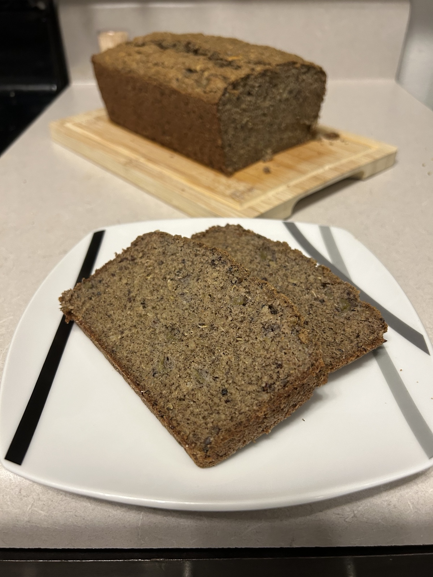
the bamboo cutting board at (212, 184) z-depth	22.0 in
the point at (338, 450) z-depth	12.8 in
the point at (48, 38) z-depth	31.9 in
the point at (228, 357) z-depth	13.7 in
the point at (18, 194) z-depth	23.7 in
